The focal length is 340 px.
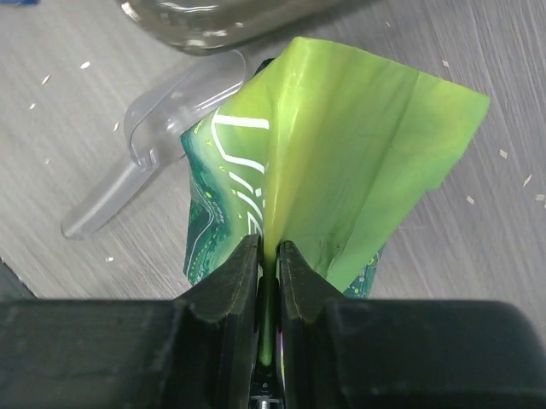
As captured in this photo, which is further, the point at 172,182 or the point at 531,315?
the point at 531,315

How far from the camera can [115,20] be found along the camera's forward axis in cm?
27.5

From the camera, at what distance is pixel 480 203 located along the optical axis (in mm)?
336

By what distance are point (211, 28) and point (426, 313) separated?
0.703ft

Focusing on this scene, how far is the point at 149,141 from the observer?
308mm

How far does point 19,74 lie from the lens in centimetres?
28.6

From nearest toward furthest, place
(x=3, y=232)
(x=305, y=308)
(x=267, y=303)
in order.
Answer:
(x=305, y=308)
(x=267, y=303)
(x=3, y=232)

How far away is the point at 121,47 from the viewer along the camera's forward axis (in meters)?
0.282

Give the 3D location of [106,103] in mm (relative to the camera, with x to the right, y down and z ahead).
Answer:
(-150, -90, 296)

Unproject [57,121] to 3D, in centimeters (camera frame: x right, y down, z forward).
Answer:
(-19.6, -7.5, 29.9)

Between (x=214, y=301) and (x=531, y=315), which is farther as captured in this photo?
(x=531, y=315)

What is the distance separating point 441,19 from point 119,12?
0.889 feet

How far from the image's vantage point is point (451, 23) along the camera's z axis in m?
0.283

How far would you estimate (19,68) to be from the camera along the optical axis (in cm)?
28.5

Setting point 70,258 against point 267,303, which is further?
point 70,258

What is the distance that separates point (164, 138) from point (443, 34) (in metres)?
0.263

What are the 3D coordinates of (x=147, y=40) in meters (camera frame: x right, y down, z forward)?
(-0.108, -0.139, 0.280)

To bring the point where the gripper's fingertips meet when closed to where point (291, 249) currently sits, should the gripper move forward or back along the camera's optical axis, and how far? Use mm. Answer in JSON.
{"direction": "back", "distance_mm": 23}

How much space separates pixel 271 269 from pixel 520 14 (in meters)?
0.323

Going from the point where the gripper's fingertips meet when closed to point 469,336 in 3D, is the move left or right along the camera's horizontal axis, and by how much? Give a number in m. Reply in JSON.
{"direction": "right", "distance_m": 0.022}

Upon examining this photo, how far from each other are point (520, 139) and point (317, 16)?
0.736ft

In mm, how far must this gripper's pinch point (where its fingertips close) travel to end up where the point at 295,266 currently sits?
44

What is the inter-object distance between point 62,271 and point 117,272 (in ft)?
0.187

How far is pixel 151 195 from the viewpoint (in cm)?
32.4

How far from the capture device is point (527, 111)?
12.12 inches

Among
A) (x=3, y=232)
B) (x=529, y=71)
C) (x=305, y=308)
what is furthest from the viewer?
(x=3, y=232)

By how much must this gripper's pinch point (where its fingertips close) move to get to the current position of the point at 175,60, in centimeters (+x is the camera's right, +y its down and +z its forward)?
(-8.3, -14.2, 13.7)
